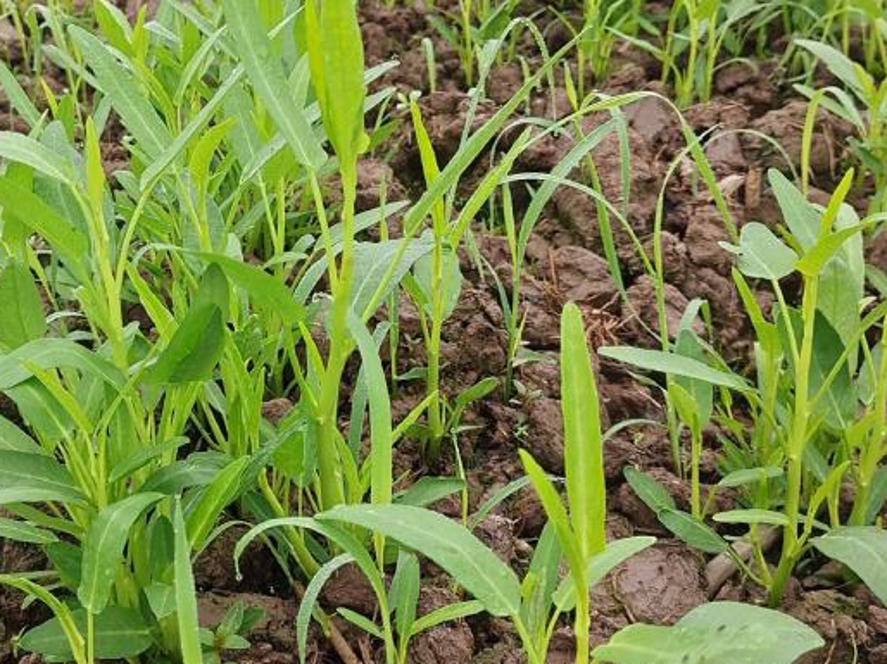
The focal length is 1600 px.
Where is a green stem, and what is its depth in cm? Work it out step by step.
Pixel: (796, 444)
Edges: (780, 599), (813, 275)
Size in pixels = √((813 - 780)² + (599 - 275)²) = 326 px
Actual size ≈ 12.0 cm
Depth = focal length × actual size / size in pixels = 1600 × 12.0 / 326 = 58.9 cm
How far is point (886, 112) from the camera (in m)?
0.813
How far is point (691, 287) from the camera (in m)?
0.792
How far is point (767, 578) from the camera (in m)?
0.617
